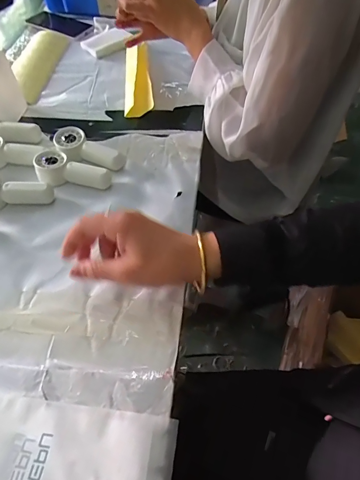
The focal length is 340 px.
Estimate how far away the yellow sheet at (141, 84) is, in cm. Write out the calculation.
Edges: (141, 43), (139, 117)
Actual size ≈ 14.1 cm
Size in pixels = √((141 − 139)² + (117 − 43)²) = 74 px
Depth = focal length × actual size ÷ size in pixels = 340 × 14.1 ÷ 74 = 64.8 cm
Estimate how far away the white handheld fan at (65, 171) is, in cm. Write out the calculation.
Edges: (33, 158), (108, 188)
Actual size ≈ 11.7 cm
Size in pixels = √((108 − 33)² + (188 − 158)²) = 81 px
Depth = focal length × actual size ÷ size in pixels = 340 × 11.7 ÷ 81 = 49.1 cm
